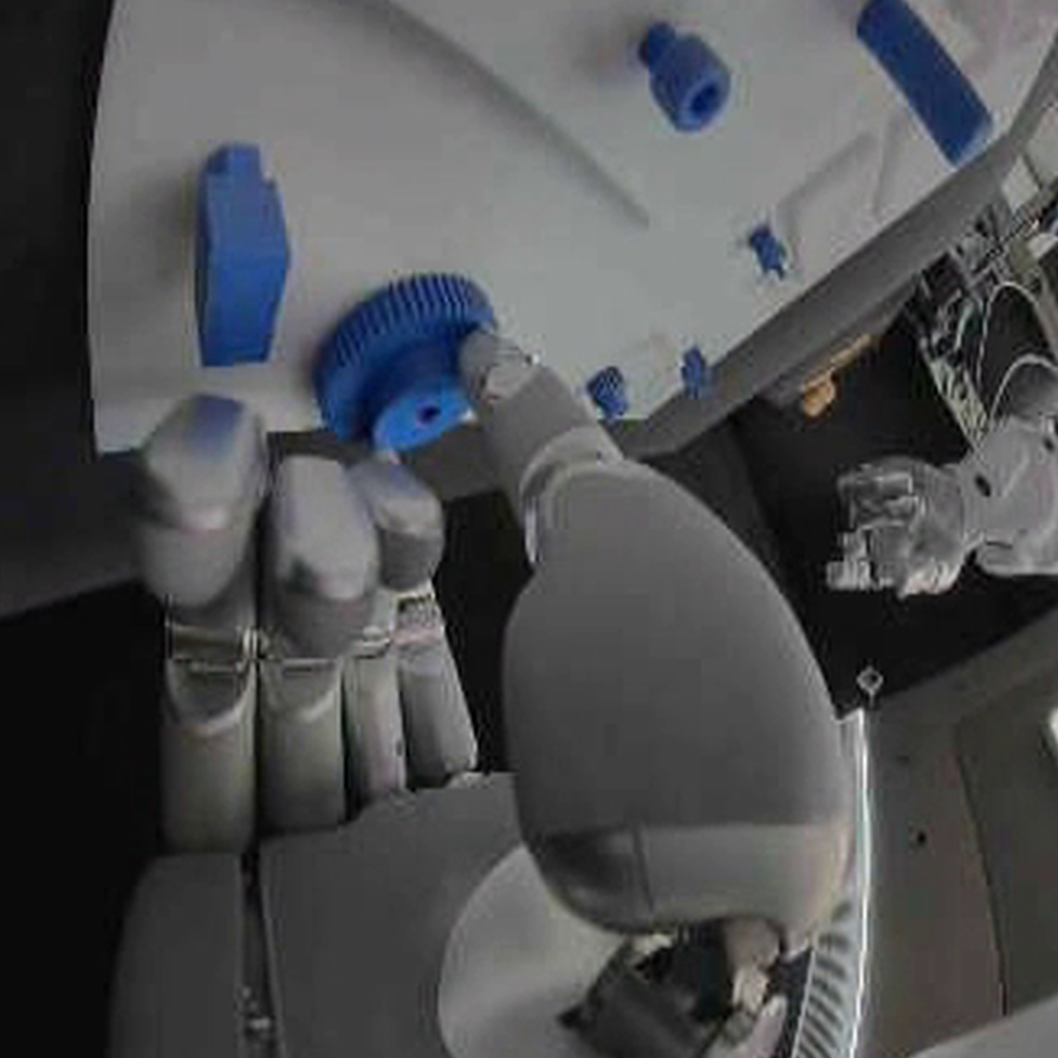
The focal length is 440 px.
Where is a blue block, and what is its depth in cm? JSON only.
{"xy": [241, 251], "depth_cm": 5.1}
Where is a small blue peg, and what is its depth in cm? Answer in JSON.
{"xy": [683, 76], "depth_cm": 5.4}
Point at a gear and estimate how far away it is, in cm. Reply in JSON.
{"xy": [400, 355], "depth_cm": 11.7}
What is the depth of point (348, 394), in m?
0.12
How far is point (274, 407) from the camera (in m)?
0.13
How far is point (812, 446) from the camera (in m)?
2.27
